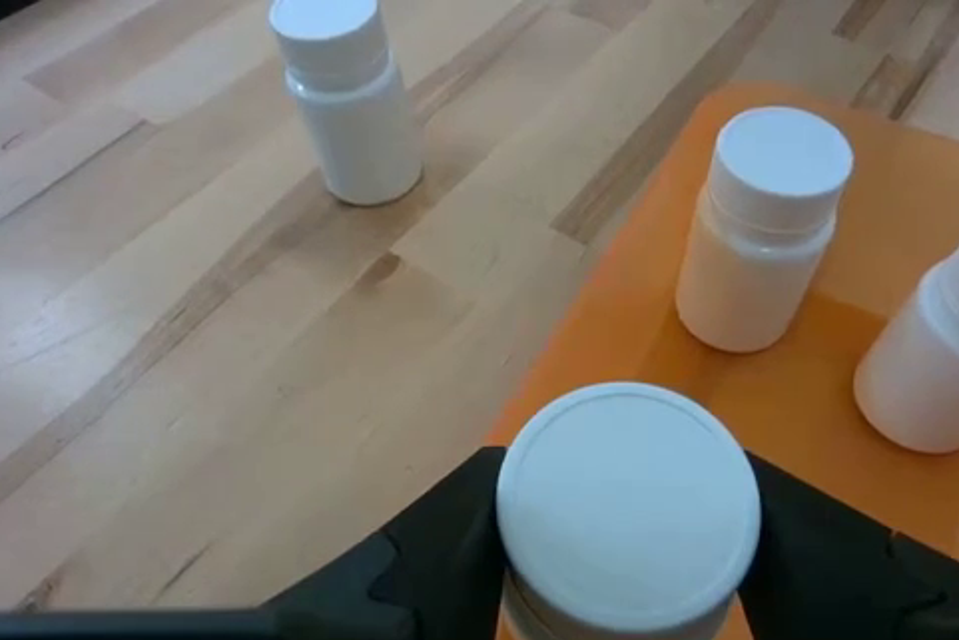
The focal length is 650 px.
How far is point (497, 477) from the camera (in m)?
0.093
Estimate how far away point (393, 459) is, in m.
0.205
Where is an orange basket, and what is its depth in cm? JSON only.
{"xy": [601, 341], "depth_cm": 22.6}
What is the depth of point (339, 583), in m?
0.063
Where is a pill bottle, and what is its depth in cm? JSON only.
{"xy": [627, 523], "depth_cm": 8.4}
